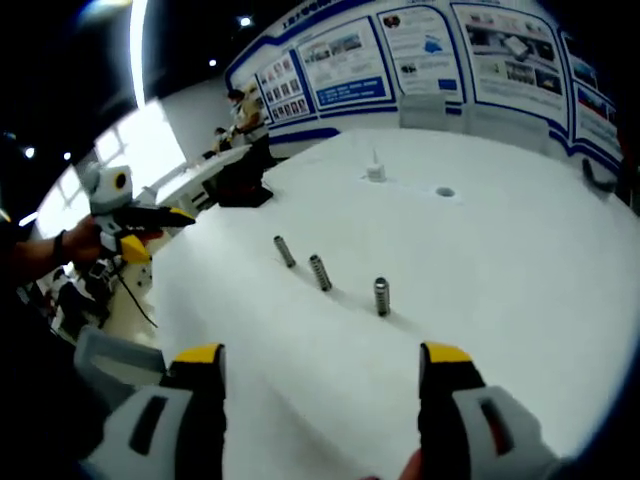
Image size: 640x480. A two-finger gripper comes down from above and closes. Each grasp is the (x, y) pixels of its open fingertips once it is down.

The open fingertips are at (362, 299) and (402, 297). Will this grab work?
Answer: Yes

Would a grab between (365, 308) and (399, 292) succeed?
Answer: Yes

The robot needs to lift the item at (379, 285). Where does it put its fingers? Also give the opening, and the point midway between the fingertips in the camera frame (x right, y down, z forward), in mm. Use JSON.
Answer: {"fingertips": [[364, 302], [400, 296]], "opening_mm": 40, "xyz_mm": [63, 56, 214]}

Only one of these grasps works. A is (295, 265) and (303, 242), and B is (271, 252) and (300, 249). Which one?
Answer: B

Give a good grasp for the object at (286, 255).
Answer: [[275, 258], [295, 247]]

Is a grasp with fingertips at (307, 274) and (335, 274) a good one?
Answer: Yes

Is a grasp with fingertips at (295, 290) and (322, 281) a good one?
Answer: No

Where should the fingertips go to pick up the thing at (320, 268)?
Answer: [[308, 280], [334, 269]]

